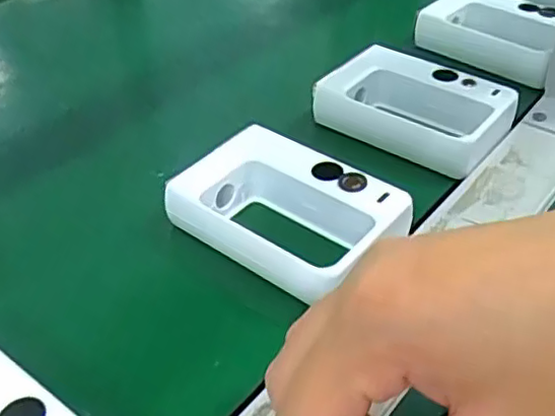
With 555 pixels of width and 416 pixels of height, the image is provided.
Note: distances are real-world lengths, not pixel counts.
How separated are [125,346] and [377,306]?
14.5 centimetres

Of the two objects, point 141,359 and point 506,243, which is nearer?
point 506,243

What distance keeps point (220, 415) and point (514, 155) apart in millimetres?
203

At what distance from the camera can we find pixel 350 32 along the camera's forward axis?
3.251 ft

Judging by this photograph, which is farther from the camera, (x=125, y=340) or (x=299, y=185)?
(x=299, y=185)

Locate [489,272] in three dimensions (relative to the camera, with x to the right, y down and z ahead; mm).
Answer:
(47, 14, 137)

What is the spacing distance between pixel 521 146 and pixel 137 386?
22.9 cm

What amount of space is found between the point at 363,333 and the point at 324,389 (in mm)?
18

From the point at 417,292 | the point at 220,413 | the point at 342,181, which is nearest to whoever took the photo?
the point at 417,292

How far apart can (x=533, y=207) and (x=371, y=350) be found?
0.194 m

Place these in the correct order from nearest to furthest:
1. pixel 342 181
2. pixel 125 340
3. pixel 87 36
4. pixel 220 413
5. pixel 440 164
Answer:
pixel 220 413 → pixel 125 340 → pixel 342 181 → pixel 440 164 → pixel 87 36

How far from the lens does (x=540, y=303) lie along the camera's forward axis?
0.436 feet

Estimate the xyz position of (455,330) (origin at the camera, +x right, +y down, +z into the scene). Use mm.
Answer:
(38, 26, 134)

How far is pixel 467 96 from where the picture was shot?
1.109ft

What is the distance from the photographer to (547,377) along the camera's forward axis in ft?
0.439

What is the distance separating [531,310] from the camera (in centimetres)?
13.3

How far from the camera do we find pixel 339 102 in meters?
0.340

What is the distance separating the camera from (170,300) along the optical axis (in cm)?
26.6

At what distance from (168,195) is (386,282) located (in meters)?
0.159

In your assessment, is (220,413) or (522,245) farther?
(220,413)

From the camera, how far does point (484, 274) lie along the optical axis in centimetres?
13.7

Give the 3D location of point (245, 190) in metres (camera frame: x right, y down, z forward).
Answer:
(-0.016, -0.009, 0.304)

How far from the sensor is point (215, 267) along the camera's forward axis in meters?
0.279
